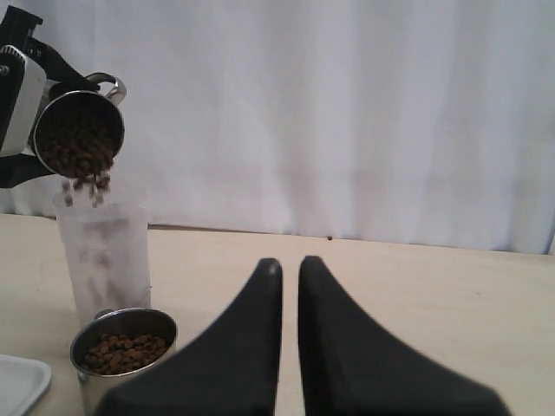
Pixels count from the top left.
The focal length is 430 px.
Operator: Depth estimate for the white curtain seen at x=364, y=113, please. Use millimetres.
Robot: 644 millimetres
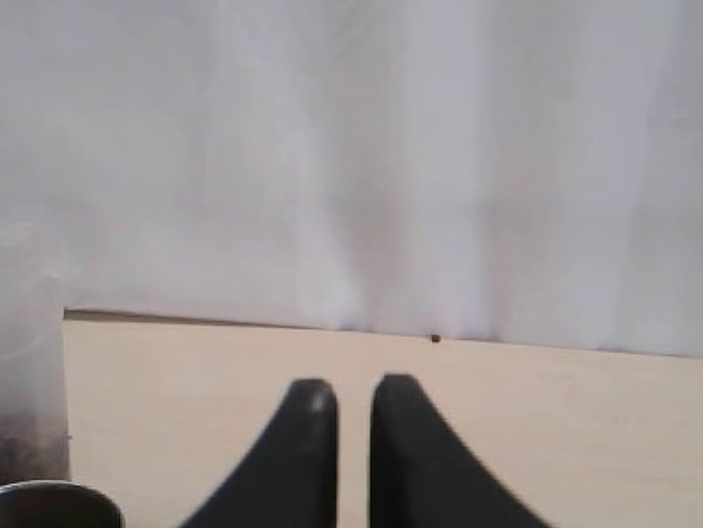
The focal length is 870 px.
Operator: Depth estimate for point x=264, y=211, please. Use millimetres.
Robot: 709 millimetres
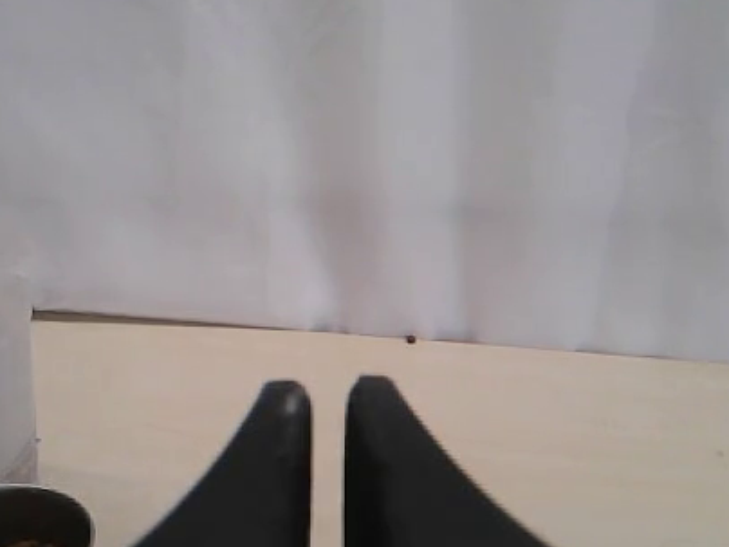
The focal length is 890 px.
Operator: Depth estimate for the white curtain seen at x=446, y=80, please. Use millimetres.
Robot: 650 millimetres
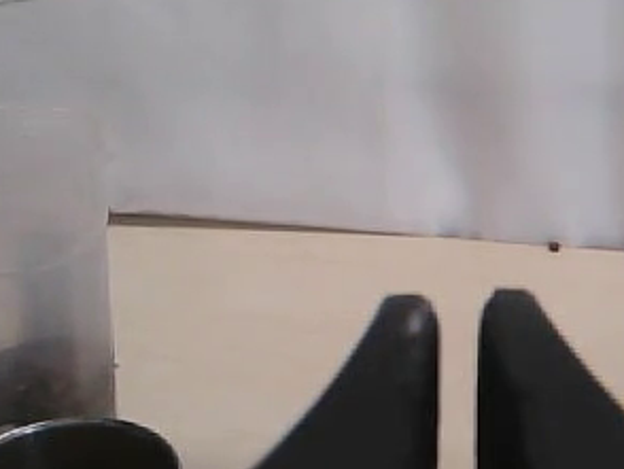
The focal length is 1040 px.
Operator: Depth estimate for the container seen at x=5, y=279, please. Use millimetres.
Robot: 421 millimetres
